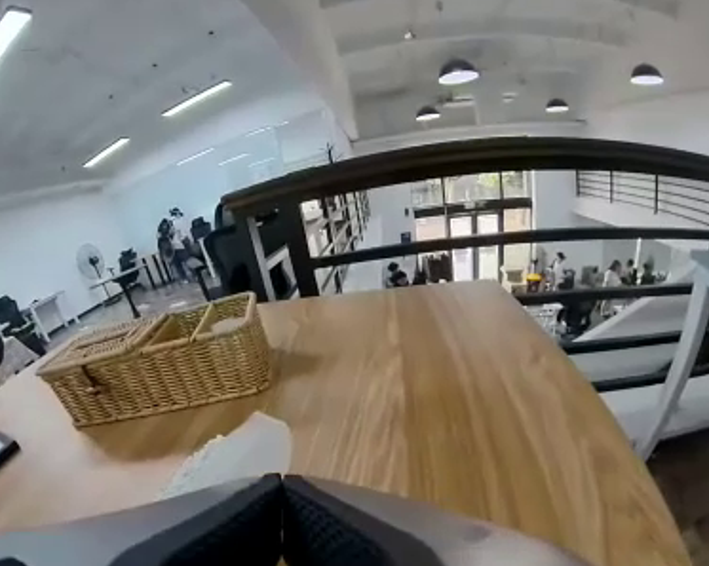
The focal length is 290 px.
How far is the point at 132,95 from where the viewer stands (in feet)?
13.38

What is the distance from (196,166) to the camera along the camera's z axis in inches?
211.28

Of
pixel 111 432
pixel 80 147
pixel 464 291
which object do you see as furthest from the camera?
pixel 80 147

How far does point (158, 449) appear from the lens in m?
0.23

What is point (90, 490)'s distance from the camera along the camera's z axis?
16.4 cm

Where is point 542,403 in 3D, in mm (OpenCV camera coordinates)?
(191, 108, 255)

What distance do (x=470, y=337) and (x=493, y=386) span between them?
105 mm

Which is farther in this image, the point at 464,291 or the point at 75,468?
the point at 464,291

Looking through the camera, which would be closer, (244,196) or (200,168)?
(244,196)

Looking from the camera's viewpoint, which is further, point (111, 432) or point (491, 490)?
point (111, 432)

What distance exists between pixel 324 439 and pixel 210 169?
6.43 meters

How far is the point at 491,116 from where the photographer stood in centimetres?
652.0

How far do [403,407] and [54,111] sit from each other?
657.7 centimetres

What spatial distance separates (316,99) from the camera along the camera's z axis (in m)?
5.03

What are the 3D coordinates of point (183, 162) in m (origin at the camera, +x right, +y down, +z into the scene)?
(-3.438, -2.722, 5.315)

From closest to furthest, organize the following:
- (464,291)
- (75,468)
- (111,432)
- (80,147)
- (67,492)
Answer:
(67,492), (75,468), (111,432), (464,291), (80,147)

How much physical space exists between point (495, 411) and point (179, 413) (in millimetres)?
358

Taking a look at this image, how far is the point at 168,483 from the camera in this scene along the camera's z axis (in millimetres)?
188

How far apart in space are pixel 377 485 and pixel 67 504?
322 millimetres

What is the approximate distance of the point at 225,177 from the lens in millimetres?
5452

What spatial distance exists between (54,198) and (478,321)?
802.4 centimetres

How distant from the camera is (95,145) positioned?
4789mm

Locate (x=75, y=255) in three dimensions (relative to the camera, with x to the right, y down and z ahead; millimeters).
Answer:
(-6232, -968, 4710)
